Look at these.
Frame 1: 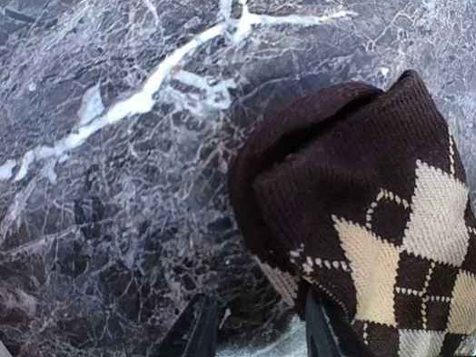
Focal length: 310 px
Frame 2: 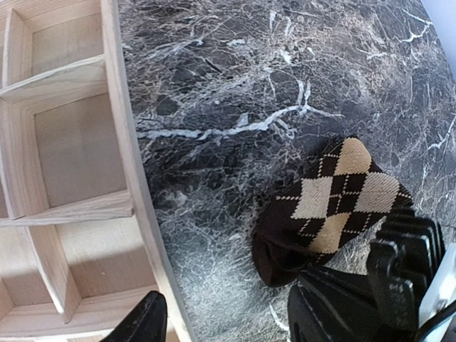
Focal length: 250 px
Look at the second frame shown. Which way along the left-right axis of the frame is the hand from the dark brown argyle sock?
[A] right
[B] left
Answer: [B] left
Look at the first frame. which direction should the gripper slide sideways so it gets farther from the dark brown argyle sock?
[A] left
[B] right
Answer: [A] left
